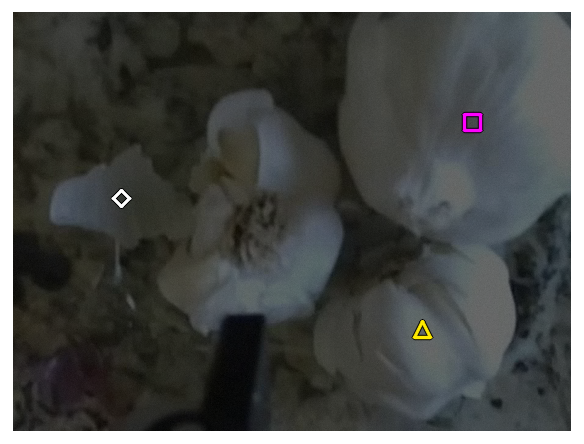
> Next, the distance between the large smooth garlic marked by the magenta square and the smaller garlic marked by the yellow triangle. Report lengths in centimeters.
About 5.3 cm.
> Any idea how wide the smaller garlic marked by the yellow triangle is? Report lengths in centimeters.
About 5.0 cm.
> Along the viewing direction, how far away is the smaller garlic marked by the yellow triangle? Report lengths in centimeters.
About 21.6 cm.
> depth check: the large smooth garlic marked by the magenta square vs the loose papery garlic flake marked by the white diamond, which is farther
The loose papery garlic flake.
